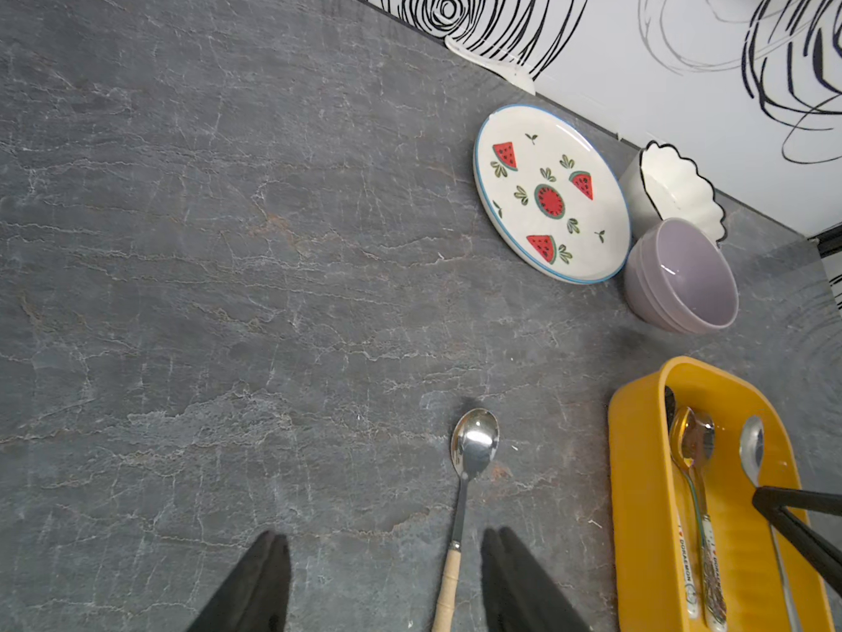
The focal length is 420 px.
how far sideways is the spoon @ (477, 428) from the tool tip
[A] 7.5 centimetres to the right
[B] 7.5 centimetres to the left
-> [A] 7.5 centimetres to the right
Checking alignment with the watermelon-print plate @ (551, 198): does the arm go left or right?
[A] left
[B] right
-> [B] right
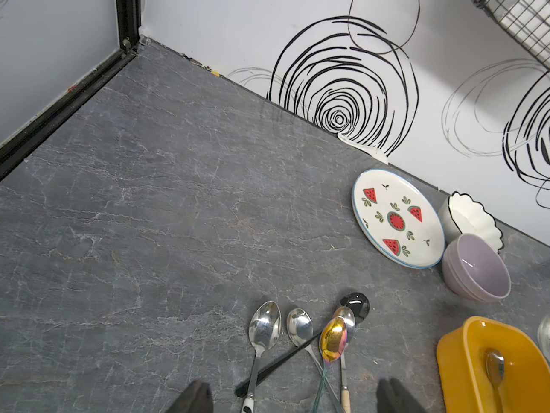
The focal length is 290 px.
how far sideways is the silver spoon @ (263, 329) from the tool tip
[A] 3.5 centimetres to the left
[B] 3.5 centimetres to the right
-> [A] 3.5 centimetres to the left
Checking alignment with the iridescent spoon @ (334, 335): does the arm go left or right?
[A] right
[B] left
-> [A] right
